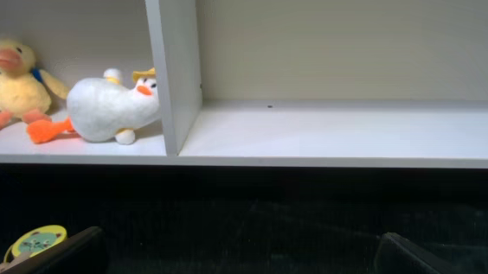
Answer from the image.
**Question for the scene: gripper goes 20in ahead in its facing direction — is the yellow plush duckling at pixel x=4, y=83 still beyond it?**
no

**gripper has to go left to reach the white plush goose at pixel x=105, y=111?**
yes

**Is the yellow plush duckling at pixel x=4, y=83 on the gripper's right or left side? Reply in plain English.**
To line up with the yellow plush duckling at pixel x=4, y=83, the gripper must shift left.

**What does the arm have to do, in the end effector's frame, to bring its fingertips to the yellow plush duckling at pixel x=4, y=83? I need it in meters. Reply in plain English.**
The hand-frame displacement from the fingertips to the yellow plush duckling at pixel x=4, y=83 is 0.332m to the left, 0.031m down and 0.302m forward.

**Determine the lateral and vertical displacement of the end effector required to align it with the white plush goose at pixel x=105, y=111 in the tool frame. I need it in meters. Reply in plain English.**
The in-plane displacement from the gripper axis to the white plush goose at pixel x=105, y=111 amounts to 0.163m to the left and 0.044m down.

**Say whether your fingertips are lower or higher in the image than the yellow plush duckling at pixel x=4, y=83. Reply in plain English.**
The fingertips are lower in the image.

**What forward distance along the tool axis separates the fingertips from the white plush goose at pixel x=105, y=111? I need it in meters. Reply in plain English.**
The forward offset of the white plush goose at pixel x=105, y=111 from the gripper's fingertips along the gripper's pointing direction is 0.233m.

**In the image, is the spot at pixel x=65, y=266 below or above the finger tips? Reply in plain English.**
In the image, the spot at pixel x=65, y=266 is below the finger tips.

